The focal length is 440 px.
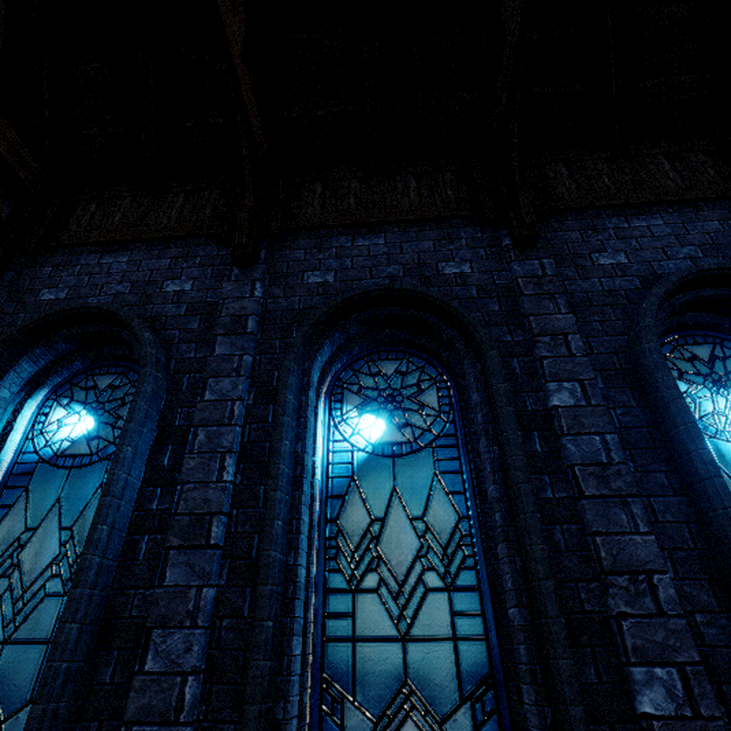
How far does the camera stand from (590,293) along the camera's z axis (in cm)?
429

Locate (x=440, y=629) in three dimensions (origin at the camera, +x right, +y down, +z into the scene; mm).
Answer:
(533, 1879, 3149)

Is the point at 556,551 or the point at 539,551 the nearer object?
the point at 539,551

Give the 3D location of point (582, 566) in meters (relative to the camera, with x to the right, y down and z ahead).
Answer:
(1.45, 1.34, 2.97)

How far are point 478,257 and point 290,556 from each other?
343 centimetres

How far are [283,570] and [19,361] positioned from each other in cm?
341

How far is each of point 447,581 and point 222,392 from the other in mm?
2395

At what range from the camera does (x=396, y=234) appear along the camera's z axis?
4.96m

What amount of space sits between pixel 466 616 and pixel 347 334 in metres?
2.55

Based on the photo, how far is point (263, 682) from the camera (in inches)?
98.7

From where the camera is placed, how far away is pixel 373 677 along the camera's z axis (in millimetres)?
3015

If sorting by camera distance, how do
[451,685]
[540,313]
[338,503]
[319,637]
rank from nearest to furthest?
1. [451,685]
2. [319,637]
3. [338,503]
4. [540,313]

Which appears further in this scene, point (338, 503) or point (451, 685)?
point (338, 503)

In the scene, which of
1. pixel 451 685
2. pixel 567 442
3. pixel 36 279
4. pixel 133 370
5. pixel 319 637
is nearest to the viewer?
pixel 451 685

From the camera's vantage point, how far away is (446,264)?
4642 millimetres

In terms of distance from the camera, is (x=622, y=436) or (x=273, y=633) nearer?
(x=273, y=633)

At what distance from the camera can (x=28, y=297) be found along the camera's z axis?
4.79 meters

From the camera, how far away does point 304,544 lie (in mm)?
3154

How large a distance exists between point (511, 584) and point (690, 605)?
1.09 metres

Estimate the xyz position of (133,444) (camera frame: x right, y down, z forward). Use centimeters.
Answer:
(-185, 63, 345)

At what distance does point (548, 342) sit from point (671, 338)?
1.49 meters

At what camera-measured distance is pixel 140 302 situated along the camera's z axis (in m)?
4.63

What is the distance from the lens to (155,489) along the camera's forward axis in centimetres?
345
